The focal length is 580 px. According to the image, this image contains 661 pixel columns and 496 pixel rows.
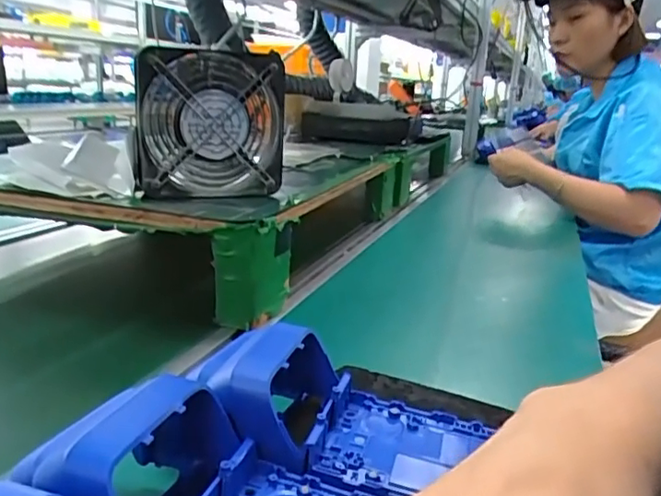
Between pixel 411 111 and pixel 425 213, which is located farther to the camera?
pixel 411 111

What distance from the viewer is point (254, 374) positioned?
0.990 feet

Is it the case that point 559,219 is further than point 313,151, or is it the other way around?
point 559,219

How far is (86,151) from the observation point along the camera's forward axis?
615mm

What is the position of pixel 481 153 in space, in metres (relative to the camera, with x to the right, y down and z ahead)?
(0.540, -0.338, 2.068)

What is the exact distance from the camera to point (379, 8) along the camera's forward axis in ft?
6.05

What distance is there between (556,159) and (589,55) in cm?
23.0

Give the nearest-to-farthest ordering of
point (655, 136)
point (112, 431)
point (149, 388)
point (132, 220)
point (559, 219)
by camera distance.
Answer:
point (112, 431) < point (149, 388) < point (132, 220) < point (655, 136) < point (559, 219)

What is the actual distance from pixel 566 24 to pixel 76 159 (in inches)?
39.12

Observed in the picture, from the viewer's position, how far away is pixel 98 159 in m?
0.63

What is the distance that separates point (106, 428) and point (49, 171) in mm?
442

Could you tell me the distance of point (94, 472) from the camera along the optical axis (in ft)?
0.73

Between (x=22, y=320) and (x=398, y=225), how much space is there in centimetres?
64.0

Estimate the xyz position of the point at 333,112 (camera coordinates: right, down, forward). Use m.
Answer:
(0.007, -0.329, 1.401)

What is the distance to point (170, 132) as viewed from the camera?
24.26 inches

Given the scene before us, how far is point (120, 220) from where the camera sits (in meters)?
0.57

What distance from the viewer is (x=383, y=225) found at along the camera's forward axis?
100.5 centimetres

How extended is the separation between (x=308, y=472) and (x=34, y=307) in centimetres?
37.5

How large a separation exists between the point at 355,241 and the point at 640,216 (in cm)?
56.6

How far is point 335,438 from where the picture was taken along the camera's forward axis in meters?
0.32

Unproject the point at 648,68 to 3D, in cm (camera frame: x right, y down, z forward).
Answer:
(60.7, -34.2, 110.5)

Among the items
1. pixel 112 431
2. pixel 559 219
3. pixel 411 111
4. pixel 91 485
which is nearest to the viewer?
pixel 91 485
